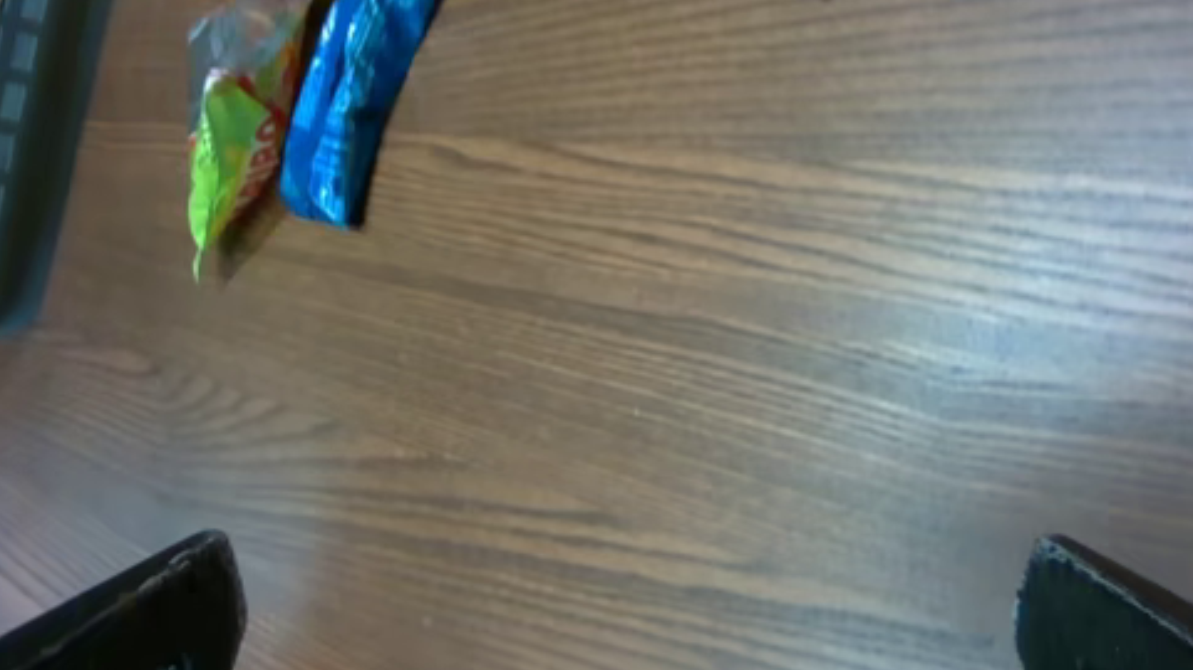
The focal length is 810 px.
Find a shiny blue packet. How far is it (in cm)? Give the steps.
Location: (375, 23)
Endpoints: (321, 36), (407, 68)
Apparent size = √((407 − 321)² + (68 − 36)²) = 92 px
Physical size ≈ 4.6 cm
Distance = focal length × physical size ÷ apparent size = 810 × 4.6 ÷ 92 = 40.5 cm
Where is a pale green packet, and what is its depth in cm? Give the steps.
Location: (244, 40)
Endpoints: (195, 99), (287, 120)
Apparent size = √((287 − 195)² + (120 − 99)²) = 94 px
Physical size ≈ 4.9 cm
Distance = focal length × physical size ÷ apparent size = 810 × 4.9 ÷ 94 = 42.2 cm
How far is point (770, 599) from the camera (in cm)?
32.0
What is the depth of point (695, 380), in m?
0.344
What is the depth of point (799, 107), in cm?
33.2
